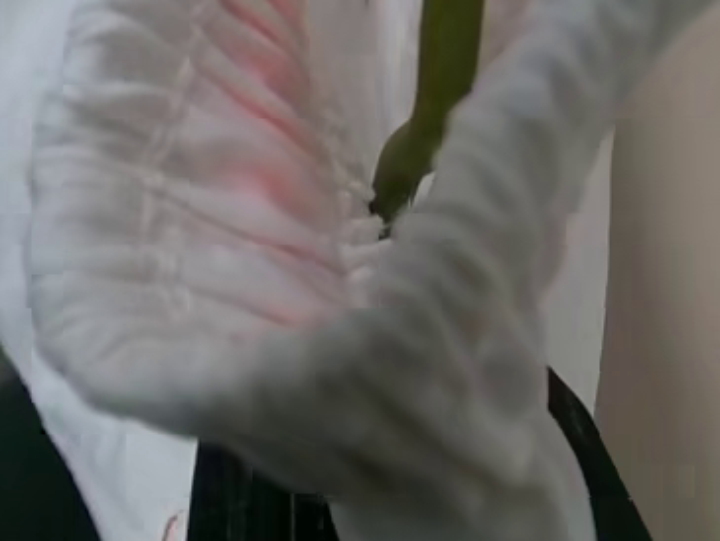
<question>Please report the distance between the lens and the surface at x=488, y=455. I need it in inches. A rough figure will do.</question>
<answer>3 inches</answer>
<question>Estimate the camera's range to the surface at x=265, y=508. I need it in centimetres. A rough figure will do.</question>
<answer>8 centimetres</answer>
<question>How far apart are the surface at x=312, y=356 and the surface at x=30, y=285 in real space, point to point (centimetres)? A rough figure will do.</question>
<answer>4 centimetres</answer>
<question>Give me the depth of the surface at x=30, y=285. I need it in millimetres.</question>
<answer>92 millimetres</answer>
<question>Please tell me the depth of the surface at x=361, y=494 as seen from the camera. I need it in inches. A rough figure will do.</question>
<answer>3 inches</answer>
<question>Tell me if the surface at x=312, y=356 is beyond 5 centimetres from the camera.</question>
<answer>Yep</answer>
